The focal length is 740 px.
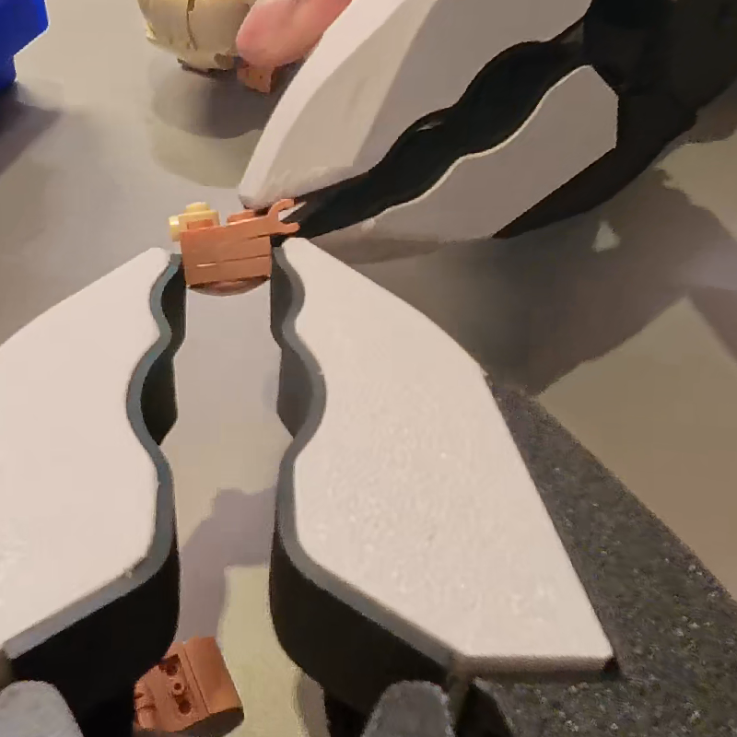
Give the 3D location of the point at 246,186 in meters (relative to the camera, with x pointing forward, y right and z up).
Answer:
(0.136, -0.024, 0.035)

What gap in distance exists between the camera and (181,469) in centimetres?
20.4

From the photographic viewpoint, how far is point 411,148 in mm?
159

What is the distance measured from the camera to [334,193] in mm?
147

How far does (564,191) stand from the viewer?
183 millimetres

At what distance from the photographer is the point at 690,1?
17.4 cm

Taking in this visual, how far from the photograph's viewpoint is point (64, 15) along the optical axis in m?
0.331

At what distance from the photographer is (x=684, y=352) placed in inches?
9.90

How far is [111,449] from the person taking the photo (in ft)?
0.264

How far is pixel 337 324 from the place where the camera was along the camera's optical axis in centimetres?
10.5
